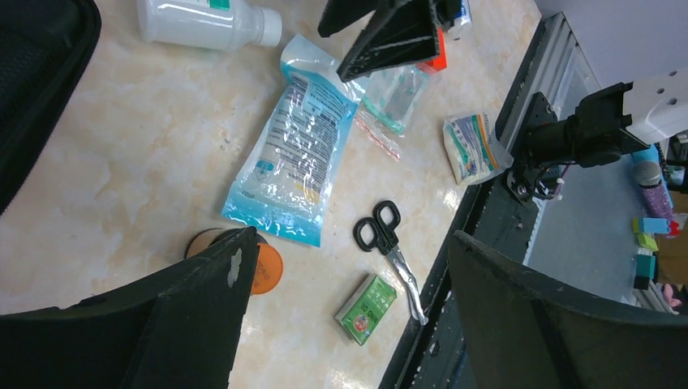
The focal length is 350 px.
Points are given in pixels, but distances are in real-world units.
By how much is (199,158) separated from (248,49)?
0.349ft

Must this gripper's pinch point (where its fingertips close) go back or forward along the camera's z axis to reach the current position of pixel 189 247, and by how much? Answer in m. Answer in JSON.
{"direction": "forward", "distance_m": 0.107}

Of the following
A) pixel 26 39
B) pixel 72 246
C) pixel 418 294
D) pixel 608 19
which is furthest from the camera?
pixel 608 19

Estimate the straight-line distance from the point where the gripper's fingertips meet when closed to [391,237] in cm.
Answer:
23.1

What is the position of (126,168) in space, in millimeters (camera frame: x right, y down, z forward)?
(-157, -18, 245)

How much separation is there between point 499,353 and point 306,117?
0.825ft

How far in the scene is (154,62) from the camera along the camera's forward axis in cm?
26.0

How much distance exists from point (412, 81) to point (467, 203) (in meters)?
0.18

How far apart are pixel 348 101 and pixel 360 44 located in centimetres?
9.1

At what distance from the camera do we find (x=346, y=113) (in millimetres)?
343

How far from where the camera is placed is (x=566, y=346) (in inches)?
2.63

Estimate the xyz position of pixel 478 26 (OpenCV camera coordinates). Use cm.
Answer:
(18.7, -24.5, 50.7)

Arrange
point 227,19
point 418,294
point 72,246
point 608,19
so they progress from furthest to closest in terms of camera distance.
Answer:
point 608,19 > point 418,294 > point 227,19 > point 72,246

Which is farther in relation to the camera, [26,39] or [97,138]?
[97,138]

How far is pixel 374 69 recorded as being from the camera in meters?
0.28

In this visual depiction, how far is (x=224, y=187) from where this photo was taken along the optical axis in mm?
283

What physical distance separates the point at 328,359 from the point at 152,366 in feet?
0.91

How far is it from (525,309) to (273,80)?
0.29 metres

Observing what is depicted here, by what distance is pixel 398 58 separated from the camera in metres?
0.28

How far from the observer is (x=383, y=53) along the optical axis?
10.53 inches

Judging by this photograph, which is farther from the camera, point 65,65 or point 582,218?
point 582,218

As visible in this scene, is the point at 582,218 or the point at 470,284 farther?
the point at 582,218

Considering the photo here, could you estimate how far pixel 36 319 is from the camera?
1.83 inches

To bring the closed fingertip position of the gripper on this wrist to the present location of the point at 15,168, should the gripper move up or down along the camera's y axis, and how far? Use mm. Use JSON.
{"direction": "up", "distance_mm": 32}

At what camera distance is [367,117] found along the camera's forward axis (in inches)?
14.54

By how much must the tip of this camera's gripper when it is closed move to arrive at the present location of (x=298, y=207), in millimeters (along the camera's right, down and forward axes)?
(-45, -7, 163)

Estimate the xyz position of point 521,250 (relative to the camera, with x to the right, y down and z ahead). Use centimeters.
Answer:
(25.1, 8.3, 51.1)
